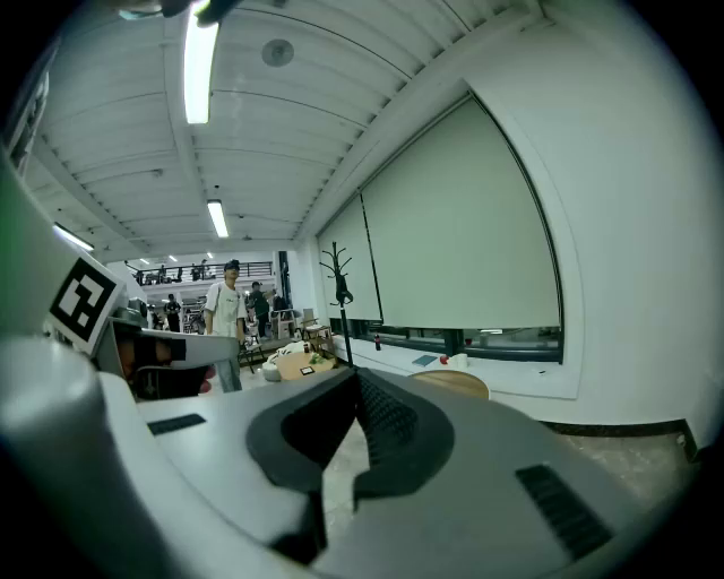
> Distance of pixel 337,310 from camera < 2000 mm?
No
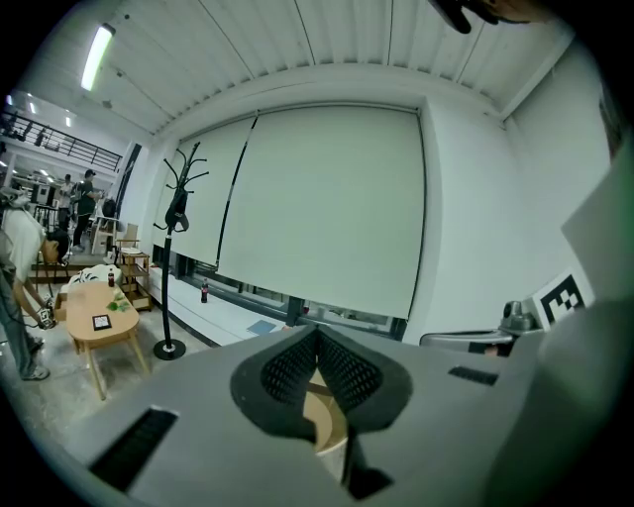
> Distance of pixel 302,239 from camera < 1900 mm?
Yes
